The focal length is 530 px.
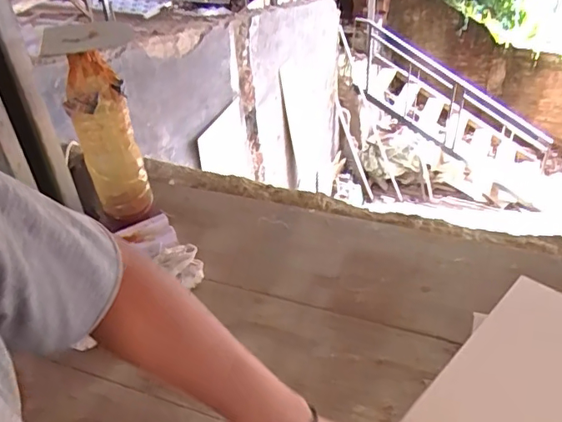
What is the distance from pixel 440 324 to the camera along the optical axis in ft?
2.34

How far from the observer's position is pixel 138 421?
628 millimetres

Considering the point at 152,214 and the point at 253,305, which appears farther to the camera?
the point at 152,214

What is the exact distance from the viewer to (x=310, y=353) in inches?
26.90

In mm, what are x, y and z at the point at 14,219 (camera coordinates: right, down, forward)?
(-160, 5, 321)

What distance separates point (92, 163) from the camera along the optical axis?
82.8cm

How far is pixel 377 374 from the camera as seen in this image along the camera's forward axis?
2.209 ft

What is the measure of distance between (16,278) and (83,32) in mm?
520

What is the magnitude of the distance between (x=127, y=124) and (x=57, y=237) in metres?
0.50

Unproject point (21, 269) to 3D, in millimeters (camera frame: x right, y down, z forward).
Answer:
(-156, 35, 320)

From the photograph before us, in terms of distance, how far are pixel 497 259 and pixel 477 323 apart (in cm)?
16.5

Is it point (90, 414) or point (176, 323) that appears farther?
point (90, 414)

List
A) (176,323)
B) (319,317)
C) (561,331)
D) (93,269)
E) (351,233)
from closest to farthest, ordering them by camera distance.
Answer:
(93,269) → (176,323) → (561,331) → (319,317) → (351,233)

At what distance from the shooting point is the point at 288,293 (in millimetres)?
777

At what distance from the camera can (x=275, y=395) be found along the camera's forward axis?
0.46 m

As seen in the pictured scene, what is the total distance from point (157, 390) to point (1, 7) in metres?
0.55

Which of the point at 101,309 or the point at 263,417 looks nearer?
the point at 101,309

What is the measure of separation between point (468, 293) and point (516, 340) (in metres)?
0.13

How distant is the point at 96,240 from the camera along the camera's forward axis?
39.2cm

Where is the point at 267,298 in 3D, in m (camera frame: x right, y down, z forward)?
(-0.020, 0.128, 0.776)

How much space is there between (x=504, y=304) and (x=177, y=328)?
0.43m

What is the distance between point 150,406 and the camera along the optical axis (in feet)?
2.11

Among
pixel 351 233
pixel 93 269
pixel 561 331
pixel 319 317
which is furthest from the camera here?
pixel 351 233
